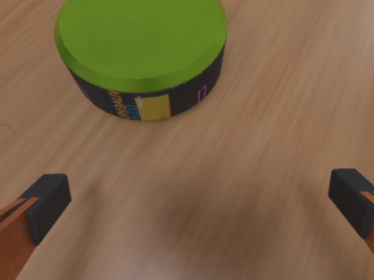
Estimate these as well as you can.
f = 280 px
What's the depth of the can at x=142, y=41 in this frame? (Unit: cm) No need to be exact.

13

What's the depth of pixel x=226, y=154 in this frame? (Unit: cm) No need to be exact.

14

Depth to pixel x=155, y=82, please. (Unit: cm) No need to be exact.

12

How far back from the lens is pixel x=290, y=7? (Unit: cm) No need to be exact.

19

